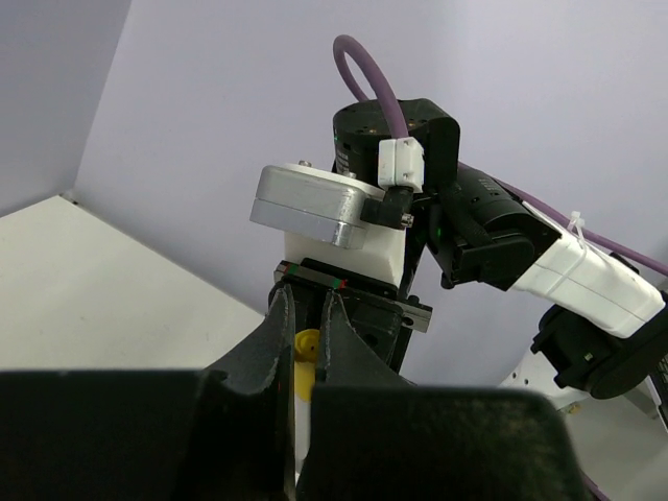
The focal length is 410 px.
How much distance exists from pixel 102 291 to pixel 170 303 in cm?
10.4

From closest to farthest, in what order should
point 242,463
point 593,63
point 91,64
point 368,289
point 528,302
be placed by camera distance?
point 242,463 < point 368,289 < point 593,63 < point 91,64 < point 528,302

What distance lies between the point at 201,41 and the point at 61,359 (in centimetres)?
51.1

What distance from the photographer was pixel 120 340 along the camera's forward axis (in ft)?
1.892

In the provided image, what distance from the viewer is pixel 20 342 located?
0.498 m

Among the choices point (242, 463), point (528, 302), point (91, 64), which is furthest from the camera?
point (528, 302)

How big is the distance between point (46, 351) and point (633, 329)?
2.152 feet

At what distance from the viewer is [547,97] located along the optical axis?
61.6 cm

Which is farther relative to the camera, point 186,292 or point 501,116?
point 186,292

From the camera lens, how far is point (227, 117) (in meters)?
0.693

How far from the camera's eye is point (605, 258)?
34.2 centimetres

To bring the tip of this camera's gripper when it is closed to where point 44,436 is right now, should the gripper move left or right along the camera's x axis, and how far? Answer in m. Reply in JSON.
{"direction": "left", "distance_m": 0.017}

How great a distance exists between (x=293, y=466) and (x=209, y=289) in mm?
720

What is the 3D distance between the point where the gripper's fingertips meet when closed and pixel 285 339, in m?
0.051

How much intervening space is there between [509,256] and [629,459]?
997mm

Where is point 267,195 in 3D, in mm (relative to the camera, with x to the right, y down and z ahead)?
(-25, -22, 158)

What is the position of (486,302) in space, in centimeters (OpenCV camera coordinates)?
(29.6, 9.4, 78.1)

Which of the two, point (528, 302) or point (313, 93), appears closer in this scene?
point (313, 93)

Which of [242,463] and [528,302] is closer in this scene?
[242,463]

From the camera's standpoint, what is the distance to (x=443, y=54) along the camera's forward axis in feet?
2.003

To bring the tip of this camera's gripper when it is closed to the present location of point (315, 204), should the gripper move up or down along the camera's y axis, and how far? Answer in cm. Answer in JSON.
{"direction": "up", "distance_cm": 3.6}

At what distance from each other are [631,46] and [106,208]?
916mm

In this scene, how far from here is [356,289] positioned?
0.648ft

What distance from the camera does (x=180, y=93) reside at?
0.686 m

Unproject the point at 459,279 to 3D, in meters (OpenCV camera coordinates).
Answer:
(0.084, 0.017, 0.269)

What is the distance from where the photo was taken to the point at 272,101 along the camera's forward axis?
674mm

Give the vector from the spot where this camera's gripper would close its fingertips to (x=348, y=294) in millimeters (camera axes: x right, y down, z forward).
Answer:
(13, 2, 42)
